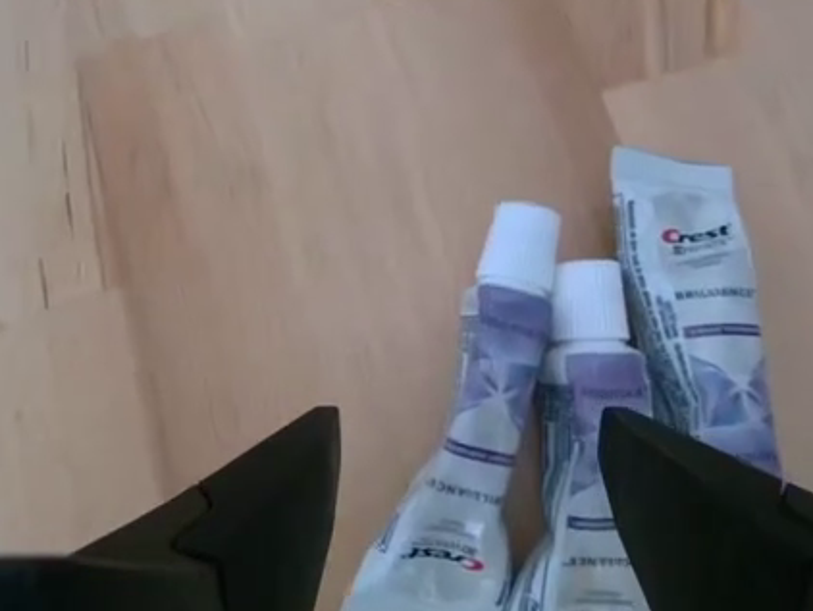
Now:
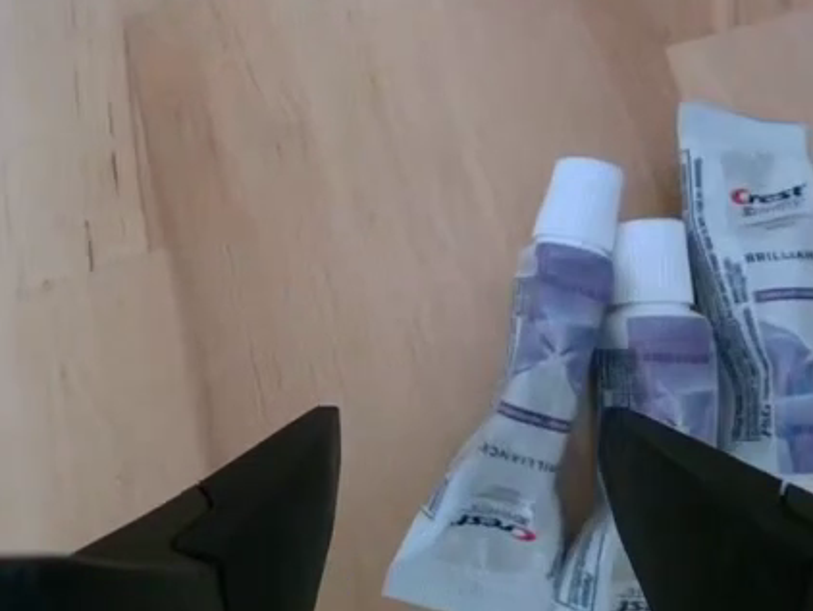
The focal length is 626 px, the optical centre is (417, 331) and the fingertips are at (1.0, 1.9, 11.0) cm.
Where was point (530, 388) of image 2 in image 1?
[474, 425]
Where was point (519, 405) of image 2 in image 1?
[464, 441]
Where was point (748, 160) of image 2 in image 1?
[678, 202]
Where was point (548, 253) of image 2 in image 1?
[490, 296]
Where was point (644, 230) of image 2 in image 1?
[581, 271]
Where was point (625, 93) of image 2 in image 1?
[563, 136]
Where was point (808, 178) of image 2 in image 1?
[733, 218]
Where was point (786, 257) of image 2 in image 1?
[713, 294]
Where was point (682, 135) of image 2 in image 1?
[616, 178]
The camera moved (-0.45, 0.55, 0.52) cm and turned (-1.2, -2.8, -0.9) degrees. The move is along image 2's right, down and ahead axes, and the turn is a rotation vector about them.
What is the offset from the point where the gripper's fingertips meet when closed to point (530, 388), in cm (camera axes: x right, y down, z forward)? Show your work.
In image 1: (474, 425)
Lens distortion: small
With the camera's turn undone = (474, 425) rotated by (1.2, 2.8, 0.9) degrees = (503, 413)
Disparity in x = 503 - 530 = -27 px
Pixels from centre = 503 - 417 = 86 px
Depth = (focal length · move right - pixels from centre · move ahead) / disparity = (626 · (-0.45) - 86 · 0.52) / (-27) = (-281.7 - 44.72) / (-27) = -326.42 / (-27) = 12.1 cm
Right of the camera = (x - centre x) · depth / focal length = (530 - 417) · 12.1 / 626 = 2.2 cm
Down from the camera = (y - centre y) · depth / focal length = (388 - 331) · 12.1 / 626 = 1.1 cm
Offset = (right, down, depth) - fingertips = (2.2, 1.1, 12.1) - (1.0, 1.9, 11.0) = (1.2, -0.8, 1.1) cm
Is that point where the fingertips would close? maybe
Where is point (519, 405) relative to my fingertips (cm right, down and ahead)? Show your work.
In image 1: (464, 441)
Lens distortion: small
With the camera's turn undone = (464, 441) rotated by (1.2, 2.8, 0.9) degrees = (493, 429)
Disparity in x = 493 - 519 = -26 px
Pixels from centre = 493 - 417 = 76 px
Depth = (focal length · move right - pixels from centre · move ahead) / disparity = (626 · (-0.45) - 76 · 0.52) / (-26) = (-281.7 - 39.52) / (-26) = -321.22 / (-26) = 12.4 cm
Right of the camera = (x - centre x) · depth / focal length = (519 - 417) · 12.4 / 626 = 2.0 cm
Down from the camera = (y - centre y) · depth / focal length = (405 - 331) · 12.4 / 626 = 1.5 cm
Offset = (right, down, depth) - fingertips = (2.0, 1.5, 12.4) - (1.0, 1.9, 11.0) = (1.0, -0.4, 1.4) cm
Is that point where the fingertips would close? no
